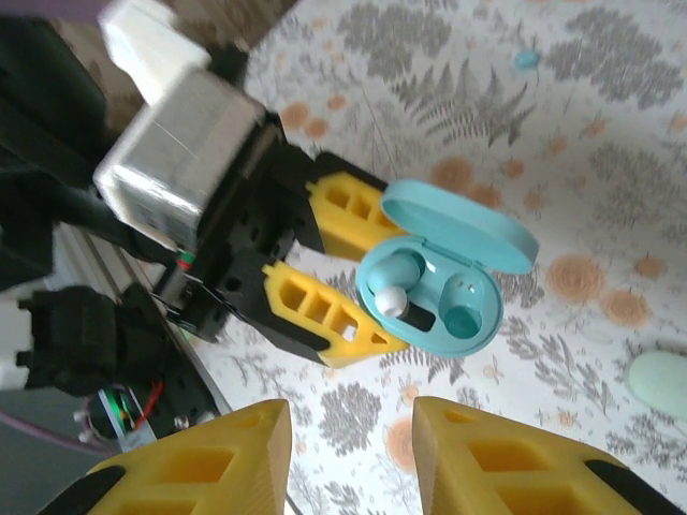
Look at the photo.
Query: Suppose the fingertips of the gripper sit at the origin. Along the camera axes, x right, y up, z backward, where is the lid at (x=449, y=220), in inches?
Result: (1.3, 1.9, -1.8)
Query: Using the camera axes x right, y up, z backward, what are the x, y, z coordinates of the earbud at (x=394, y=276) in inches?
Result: (0.7, -0.3, -6.4)
